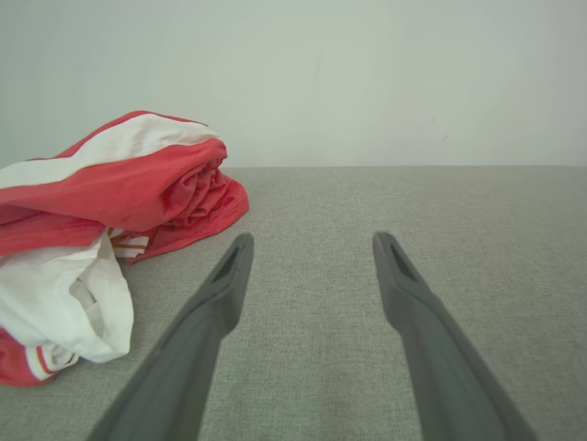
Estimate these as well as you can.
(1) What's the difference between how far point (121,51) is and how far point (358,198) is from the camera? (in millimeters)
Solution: Around 216 mm
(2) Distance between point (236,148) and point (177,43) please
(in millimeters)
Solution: Around 216 mm
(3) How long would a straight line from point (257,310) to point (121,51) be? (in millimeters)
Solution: Around 601 mm
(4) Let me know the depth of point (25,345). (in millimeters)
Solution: Around 189 mm
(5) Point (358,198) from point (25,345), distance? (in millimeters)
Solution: Around 326 mm
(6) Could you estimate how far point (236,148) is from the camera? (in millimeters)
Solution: Around 648 mm
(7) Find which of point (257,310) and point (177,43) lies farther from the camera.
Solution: Point (177,43)
